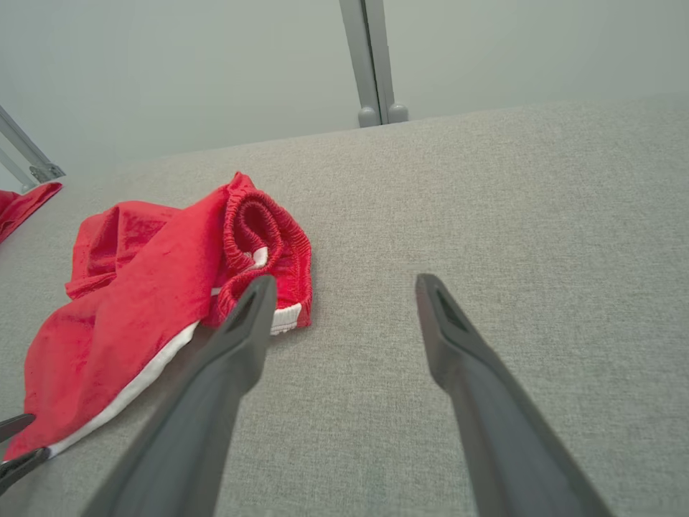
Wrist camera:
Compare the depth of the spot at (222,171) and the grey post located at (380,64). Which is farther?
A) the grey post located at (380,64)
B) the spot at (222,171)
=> A) the grey post located at (380,64)
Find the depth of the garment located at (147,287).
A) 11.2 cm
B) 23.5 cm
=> B) 23.5 cm
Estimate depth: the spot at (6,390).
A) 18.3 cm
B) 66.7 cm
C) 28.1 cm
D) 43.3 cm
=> C) 28.1 cm
